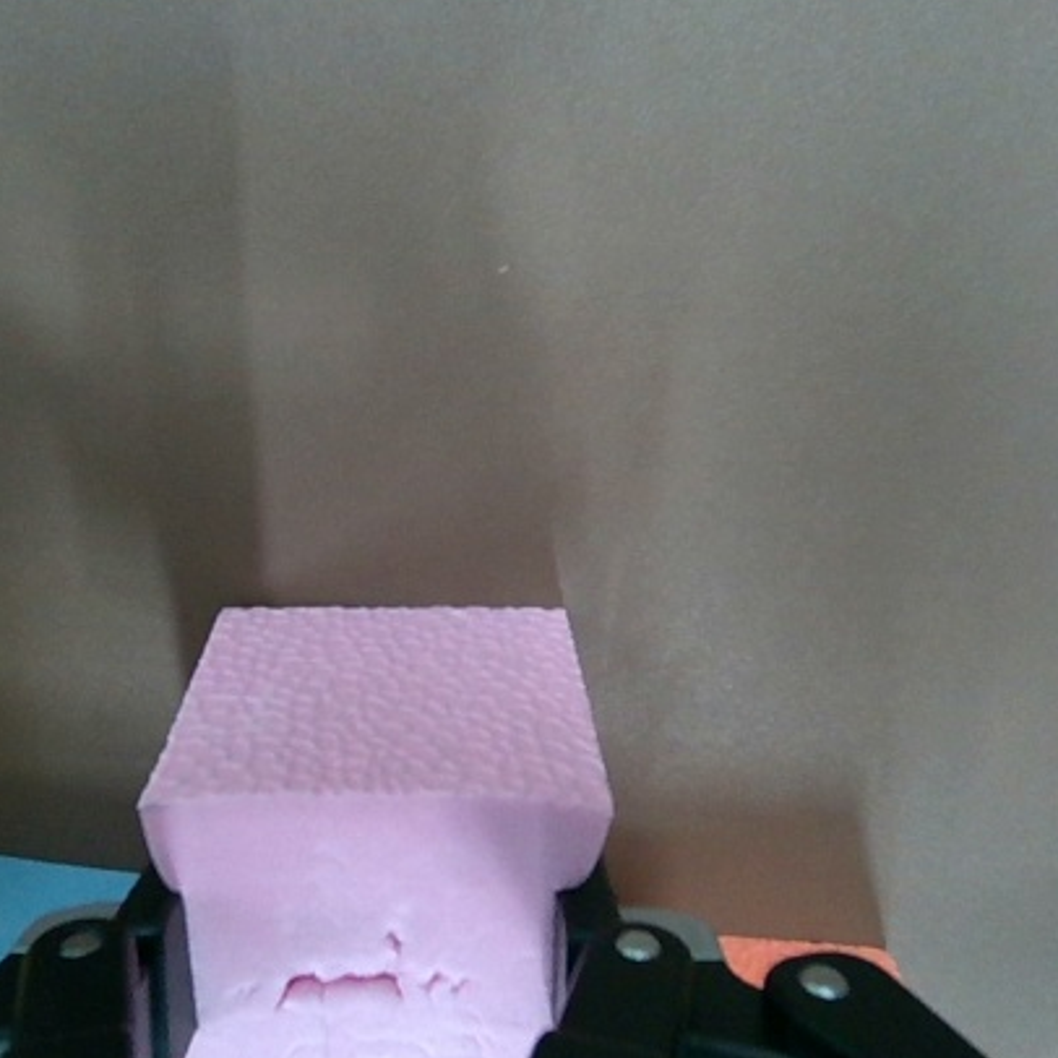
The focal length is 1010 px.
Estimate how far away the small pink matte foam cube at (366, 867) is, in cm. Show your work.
True span ≈ 5.8 cm
Opposite edges: (160, 867), (590, 867)
Apparent span = 590 − 160 = 430 px
Distance = focal length × true span / apparent span = 1010 × 5.8 / 430 = 13.6 cm
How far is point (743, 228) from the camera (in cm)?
15.5
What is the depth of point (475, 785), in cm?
13.8
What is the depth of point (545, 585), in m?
0.176
